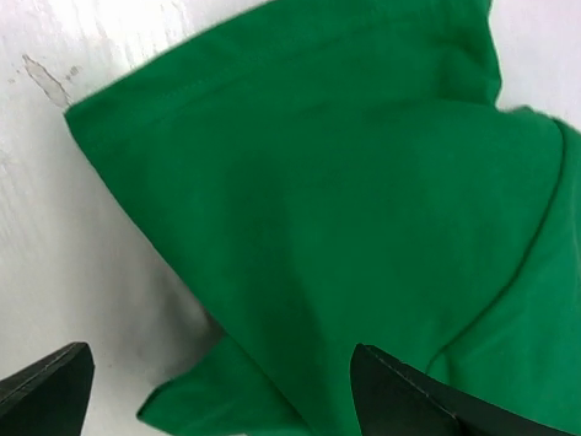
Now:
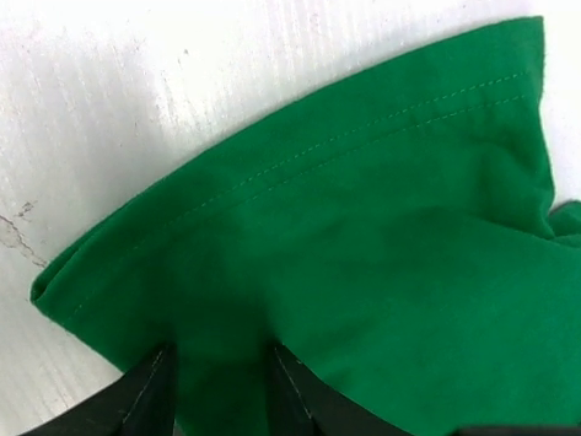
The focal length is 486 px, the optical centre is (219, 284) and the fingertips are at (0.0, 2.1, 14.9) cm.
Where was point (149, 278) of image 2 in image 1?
[168, 135]
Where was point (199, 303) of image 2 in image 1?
[208, 159]
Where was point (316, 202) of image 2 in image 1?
[304, 79]
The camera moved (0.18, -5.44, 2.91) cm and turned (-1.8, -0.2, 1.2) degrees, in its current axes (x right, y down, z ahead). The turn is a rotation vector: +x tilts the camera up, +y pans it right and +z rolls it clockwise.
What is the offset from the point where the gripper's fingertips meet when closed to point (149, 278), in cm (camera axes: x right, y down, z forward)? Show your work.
Match in image 1: (168, 135)
Lens distortion: small
With the camera's turn undone = (168, 135) rotated by (1.8, 0.2, -1.2) degrees = (166, 119)
Disparity in y = 119 - 278 = -159 px
Pixels from centre = 119 - 284 = -165 px
Depth = (focal length · move down - pixels from centre · move ahead) / disparity = (486 · (-5.44) - (-165) · 2.91) / (-159) = (-2643.84 - (-480.15)) / (-159) = -2163.69 / (-159) = 13.6 cm
Right of the camera = (x - centre x) · depth / focal length = (149 - 219) · 13.6 / 486 = -2.0 cm
Down from the camera = (y - centre y) · depth / focal length = (278 - 284) · 13.6 / 486 = -0.2 cm
Offset = (right, down, depth) - fingertips = (-2.0, -0.2, 13.6) - (0.0, 2.1, 14.9) = (-2.0, -2.3, -1.3) cm
Would the fingertips close on that exact spot? no
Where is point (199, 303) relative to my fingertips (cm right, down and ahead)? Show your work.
Match in image 1: (208, 159)
Lens distortion: small
With the camera's turn undone = (208, 159) rotated by (1.8, 0.2, -1.2) degrees = (207, 143)
Disparity in y = 143 - 303 = -160 px
Pixels from centre = 143 - 284 = -141 px
Depth = (focal length · move down - pixels from centre · move ahead) / disparity = (486 · (-5.44) - (-141) · 2.91) / (-160) = (-2643.84 - (-410.31)) / (-160) = -2233.53 / (-160) = 14.0 cm
Right of the camera = (x - centre x) · depth / focal length = (199 - 219) · 14.0 / 486 = -0.6 cm
Down from the camera = (y - centre y) · depth / focal length = (303 - 284) · 14.0 / 486 = 0.5 cm
Offset = (right, down, depth) - fingertips = (-0.6, 0.5, 14.0) - (0.0, 2.1, 14.9) = (-0.6, -1.6, -0.9) cm
Would the fingertips close on that exact spot? maybe
